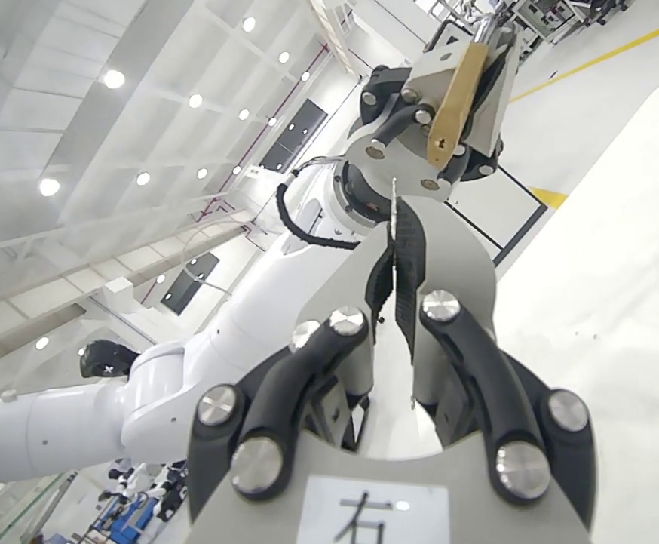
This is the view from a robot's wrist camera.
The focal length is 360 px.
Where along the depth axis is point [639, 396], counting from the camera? 0.241 m
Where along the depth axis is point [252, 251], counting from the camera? 7.013 m
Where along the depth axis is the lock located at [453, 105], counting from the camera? 0.129 m
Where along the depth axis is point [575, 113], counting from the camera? 2.499 m
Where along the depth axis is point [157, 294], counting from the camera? 6.914 m
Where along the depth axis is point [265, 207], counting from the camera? 6.814 m
